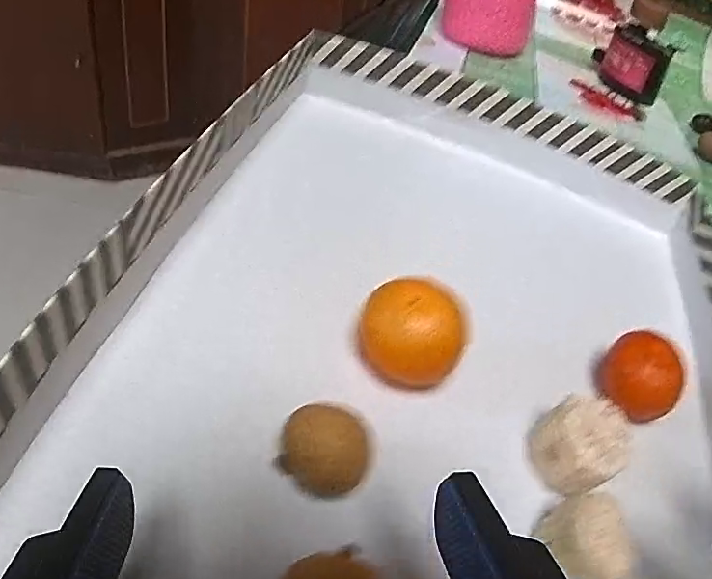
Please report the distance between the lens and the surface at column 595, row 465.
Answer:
Maybe 16.0 centimetres.
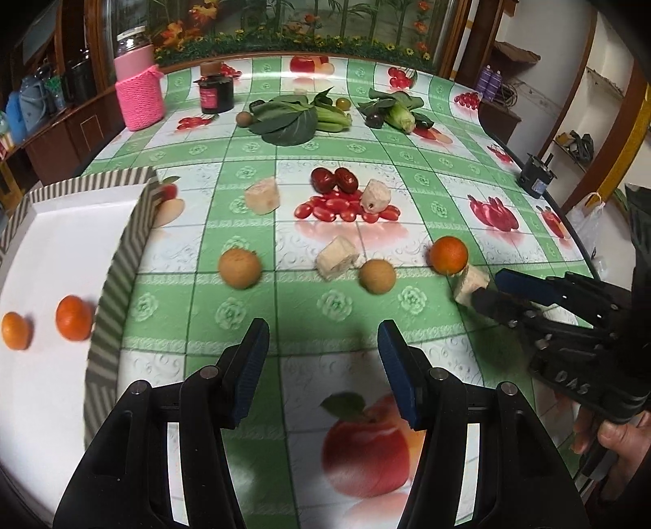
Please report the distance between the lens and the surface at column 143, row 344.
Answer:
Maybe 12.7 centimetres.
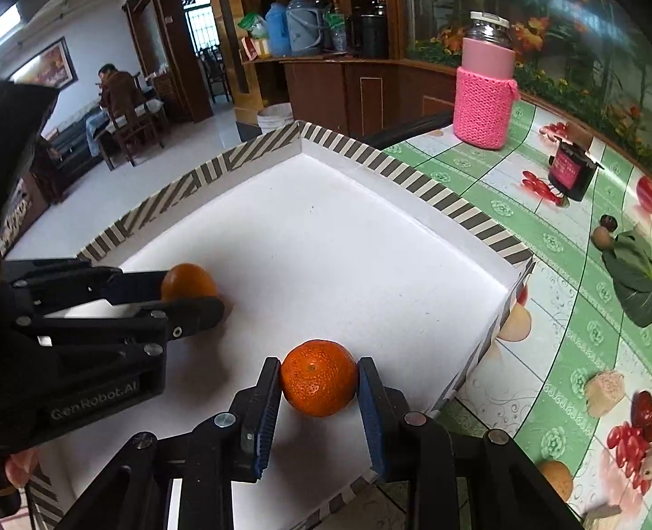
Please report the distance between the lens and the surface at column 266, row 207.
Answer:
Maybe 21.2 centimetres.
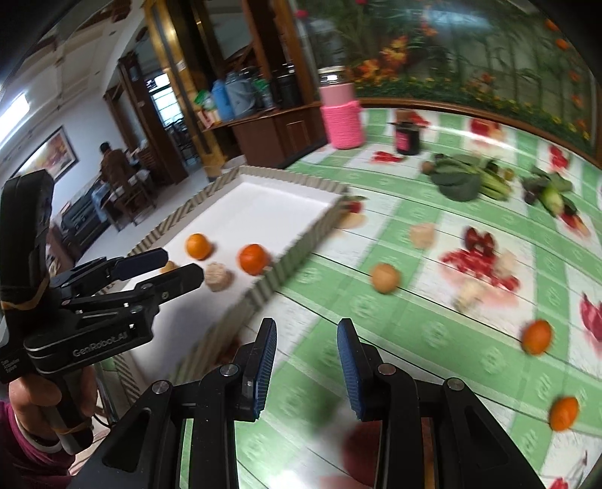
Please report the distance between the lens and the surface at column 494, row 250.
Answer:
Maybe 19.1 centimetres.
